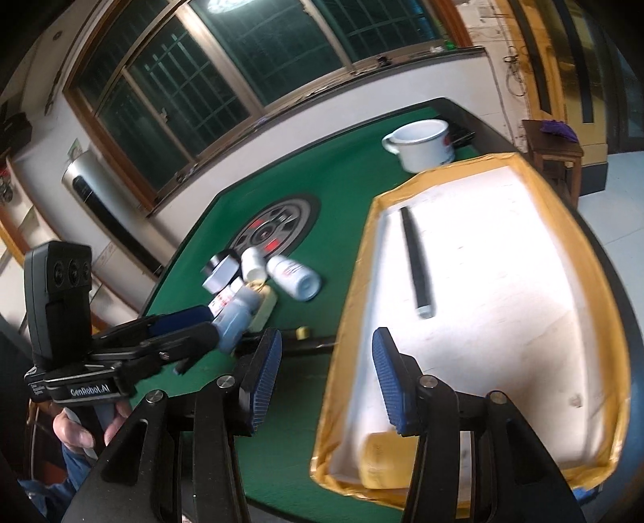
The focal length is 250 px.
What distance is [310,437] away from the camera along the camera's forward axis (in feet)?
0.559

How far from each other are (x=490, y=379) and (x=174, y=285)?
0.615 metres

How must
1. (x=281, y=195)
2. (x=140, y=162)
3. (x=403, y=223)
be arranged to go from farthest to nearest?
(x=140, y=162)
(x=281, y=195)
(x=403, y=223)

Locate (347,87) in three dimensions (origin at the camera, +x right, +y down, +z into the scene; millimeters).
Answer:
(126, -948, 1021)

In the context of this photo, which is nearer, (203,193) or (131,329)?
(131,329)

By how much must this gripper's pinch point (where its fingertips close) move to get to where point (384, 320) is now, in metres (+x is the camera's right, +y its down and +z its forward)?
(0.053, 0.006, 0.079)

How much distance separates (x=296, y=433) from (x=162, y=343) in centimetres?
13.1

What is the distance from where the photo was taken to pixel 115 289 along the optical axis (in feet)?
4.718

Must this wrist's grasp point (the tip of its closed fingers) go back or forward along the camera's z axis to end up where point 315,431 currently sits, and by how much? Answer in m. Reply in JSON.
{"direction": "forward", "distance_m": 0.043}

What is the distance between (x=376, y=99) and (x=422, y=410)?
54.49 inches

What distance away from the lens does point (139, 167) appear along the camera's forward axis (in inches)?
59.52

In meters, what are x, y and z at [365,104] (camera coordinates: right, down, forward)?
(0.226, -0.879, 1.081)

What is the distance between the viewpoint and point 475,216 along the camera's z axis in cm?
21.4

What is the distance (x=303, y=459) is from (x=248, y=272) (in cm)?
23.7

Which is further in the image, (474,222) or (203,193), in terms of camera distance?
(203,193)

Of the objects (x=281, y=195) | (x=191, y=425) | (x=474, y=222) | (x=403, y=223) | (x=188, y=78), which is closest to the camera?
(x=191, y=425)

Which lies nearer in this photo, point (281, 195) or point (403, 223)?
point (403, 223)

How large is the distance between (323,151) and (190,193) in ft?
4.547

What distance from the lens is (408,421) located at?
64 millimetres

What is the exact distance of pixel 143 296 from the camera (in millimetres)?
1640

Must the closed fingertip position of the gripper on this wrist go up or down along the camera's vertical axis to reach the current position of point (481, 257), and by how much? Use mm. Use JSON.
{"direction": "up", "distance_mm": 49}

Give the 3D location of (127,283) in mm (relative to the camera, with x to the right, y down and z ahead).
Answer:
(-1555, 91, 1527)

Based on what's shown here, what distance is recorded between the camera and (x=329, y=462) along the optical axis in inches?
4.90

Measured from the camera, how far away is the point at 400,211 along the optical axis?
0.888 feet

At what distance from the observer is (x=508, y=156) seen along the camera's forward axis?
185mm

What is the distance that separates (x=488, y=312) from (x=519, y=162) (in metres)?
0.162

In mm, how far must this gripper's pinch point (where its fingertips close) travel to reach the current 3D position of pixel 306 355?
110
